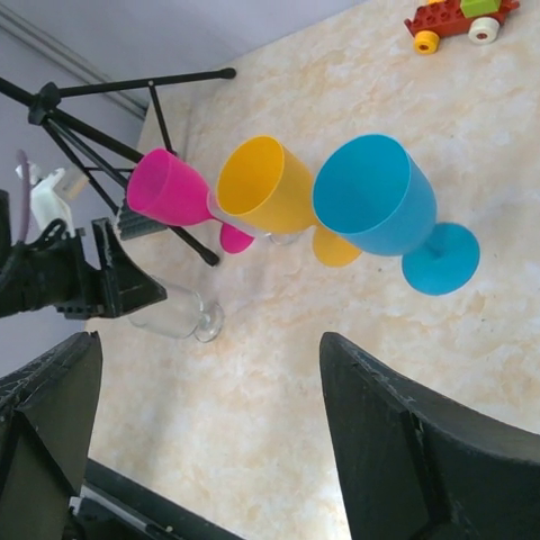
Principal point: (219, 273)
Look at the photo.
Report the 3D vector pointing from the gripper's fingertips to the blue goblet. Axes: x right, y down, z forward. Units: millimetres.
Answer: (134, -86, 263)
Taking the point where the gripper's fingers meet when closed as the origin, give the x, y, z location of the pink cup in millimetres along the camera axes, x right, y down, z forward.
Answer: (-55, -116, 412)
